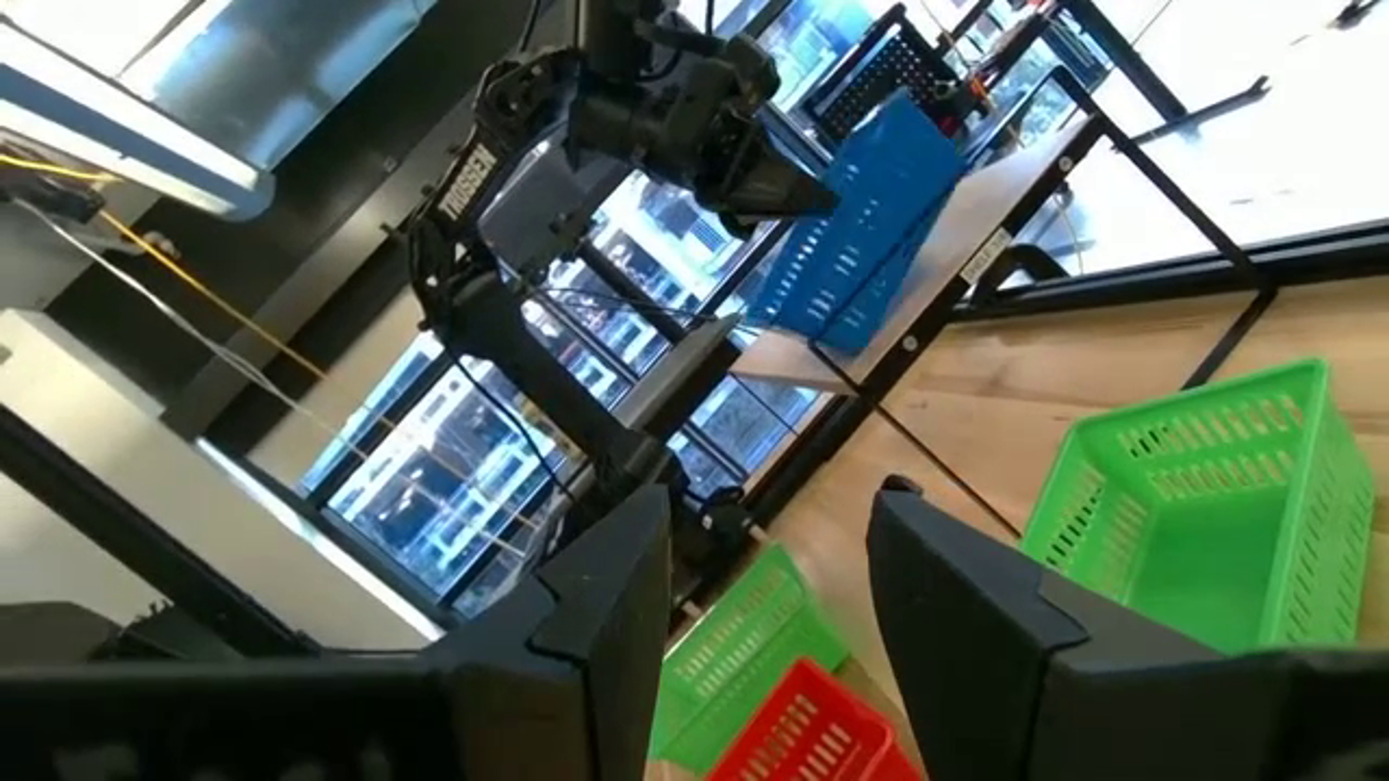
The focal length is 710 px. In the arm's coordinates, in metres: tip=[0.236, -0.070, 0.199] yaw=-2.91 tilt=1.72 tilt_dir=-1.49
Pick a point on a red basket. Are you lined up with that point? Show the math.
Red basket: at (817, 738)
Spot straight below the gripper: below the picture
Error right in the picture ≈ -0.120 m
Error up in the picture ≈ 0.258 m
Picture right, in the arm's axes = (cos(yaw), sin(yaw)) = (cos(-2.91), sin(-2.91)) = (-0.973, -0.230)
Picture up, in the arm's axes = (-sin(yaw), cos(yaw)) = (0.230, -0.973)
Move = error right × picture right + error up × picture up = -0.120 × (-0.973, -0.230) + 0.258 × (0.230, -0.973) = (0.176, -0.223) m
New position = tip + move = (0.236, -0.070) + (0.176, -0.223) = (0.412, -0.293) m
Distance to move = √(0.176² + (-0.223)²) = 0.284 m
Lined up (within 0.02 m)? 0.284 ≥ 0.02, so no
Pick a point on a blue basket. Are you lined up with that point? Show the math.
Blue basket: at (840, 267)
Spot straight below the gripper: below the picture
Error right in the picture ≈ 0.074 m
Error up in the picture ≈ 0.274 m
Picture right, in the arm's axes = (cos(yaw), sin(yaw)) = (cos(-2.91), sin(-2.91)) = (-0.973, -0.230)
Picture up, in the arm's axes = (-sin(yaw), cos(yaw)) = (0.230, -0.973)
Move = error right × picture right + error up × picture up = 0.074 × (-0.973, -0.230) + 0.274 × (0.230, -0.973) = (-0.009, -0.284) m
New position = tip + move = (0.236, -0.070) + (-0.009, -0.284) = (0.227, -0.354) m
Distance to move = √((-0.009)² + (-0.284)²) = 0.284 m
Lined up (within 0.02 m)? 0.284 ≥ 0.02, so no
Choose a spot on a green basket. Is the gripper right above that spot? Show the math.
Green basket: at (1203, 510)
Spot straight below the gripper: below the picture
Error right in the picture ≈ 0.105 m
Error up in the picture ≈ 0.209 m
Picture right, in the arm's axes = (cos(yaw), sin(yaw)) = (cos(-2.91), sin(-2.91)) = (-0.973, -0.230)
Picture up, in the arm's axes = (-sin(yaw), cos(yaw)) = (0.230, -0.973)
Move = error right × picture right + error up × picture up = 0.105 × (-0.973, -0.230) + 0.209 × (0.230, -0.973) = (-0.054, -0.228) m
New position = tip + move = (0.236, -0.070) + (-0.054, -0.228) = (0.182, -0.298) m
Distance to move = √((-0.054)² + (-0.228)²) = 0.234 m
Lined up (within 0.02 m)? 0.234 ≥ 0.02, so no
